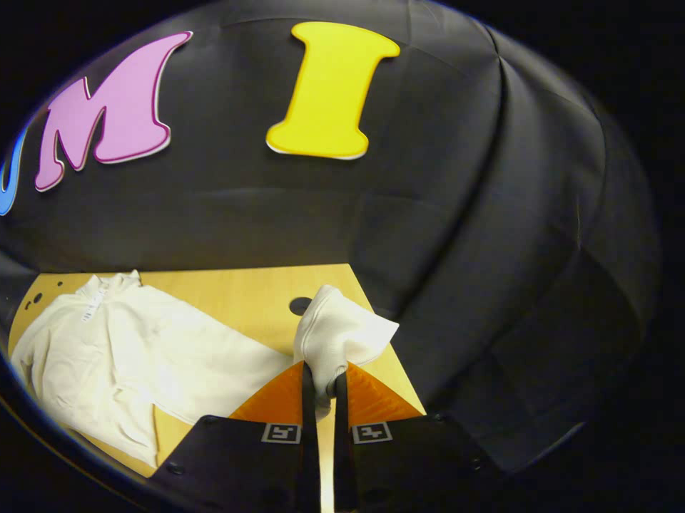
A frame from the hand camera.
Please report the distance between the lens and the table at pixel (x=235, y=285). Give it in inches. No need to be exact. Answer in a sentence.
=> From where the picture was taken, the table at pixel (x=235, y=285) is about 18 inches away.
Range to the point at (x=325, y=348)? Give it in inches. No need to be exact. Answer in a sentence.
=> Along the camera's viewing axis, the point at (x=325, y=348) is 6 inches out.
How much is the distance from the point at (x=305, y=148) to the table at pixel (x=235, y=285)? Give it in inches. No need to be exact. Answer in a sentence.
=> Between the point at (x=305, y=148) and the table at pixel (x=235, y=285), the distance is 14 inches.
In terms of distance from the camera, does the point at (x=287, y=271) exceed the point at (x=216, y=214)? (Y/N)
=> Y.
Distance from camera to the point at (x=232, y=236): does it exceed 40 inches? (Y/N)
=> N.
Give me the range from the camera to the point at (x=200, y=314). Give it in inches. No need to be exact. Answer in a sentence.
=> The point at (x=200, y=314) is at a depth of 14 inches.
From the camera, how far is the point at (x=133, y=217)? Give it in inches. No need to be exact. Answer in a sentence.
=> Judging by eye, the point at (x=133, y=217) is 12 inches from the camera.
